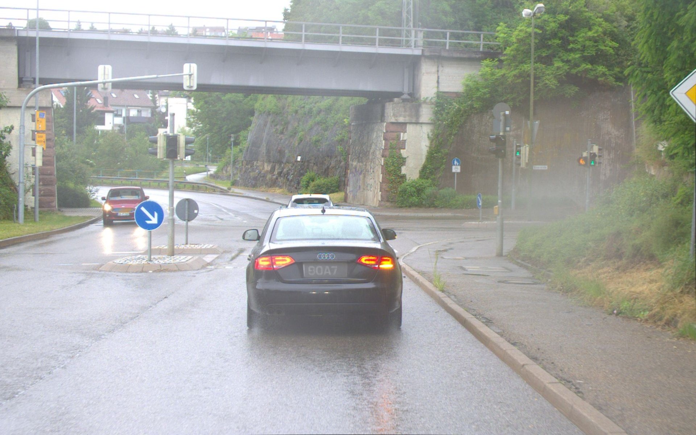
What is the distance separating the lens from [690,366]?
11.0m

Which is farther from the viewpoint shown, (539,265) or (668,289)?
(539,265)

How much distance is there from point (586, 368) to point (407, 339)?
117 inches

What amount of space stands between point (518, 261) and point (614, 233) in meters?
5.34

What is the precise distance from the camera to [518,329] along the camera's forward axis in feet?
45.9

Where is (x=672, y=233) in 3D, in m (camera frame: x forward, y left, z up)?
(19.14, -5.04, -0.31)

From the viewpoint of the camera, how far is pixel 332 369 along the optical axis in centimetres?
1110

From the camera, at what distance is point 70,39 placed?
6094cm

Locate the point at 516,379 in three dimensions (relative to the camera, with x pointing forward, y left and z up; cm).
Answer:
(1057, -145, -141)

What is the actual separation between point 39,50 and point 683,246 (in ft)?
155

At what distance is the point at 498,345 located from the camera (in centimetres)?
1252

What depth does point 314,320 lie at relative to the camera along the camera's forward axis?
13.0m

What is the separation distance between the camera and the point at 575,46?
60.2 metres

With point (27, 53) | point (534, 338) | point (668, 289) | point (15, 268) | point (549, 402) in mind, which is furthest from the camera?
point (27, 53)

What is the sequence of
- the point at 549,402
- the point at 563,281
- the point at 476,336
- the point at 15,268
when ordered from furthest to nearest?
the point at 15,268, the point at 563,281, the point at 476,336, the point at 549,402

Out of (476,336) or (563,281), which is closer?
(476,336)

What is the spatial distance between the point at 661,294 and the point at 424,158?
48.1m

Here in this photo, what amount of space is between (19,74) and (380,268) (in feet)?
163

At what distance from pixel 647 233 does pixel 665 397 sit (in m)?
11.6

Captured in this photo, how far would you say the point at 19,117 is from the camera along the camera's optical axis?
197ft

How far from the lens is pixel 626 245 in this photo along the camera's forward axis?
20924 mm

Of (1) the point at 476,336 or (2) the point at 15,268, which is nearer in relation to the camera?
(1) the point at 476,336

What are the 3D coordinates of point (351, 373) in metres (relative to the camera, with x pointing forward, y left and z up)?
(10.93, -0.05, -1.40)
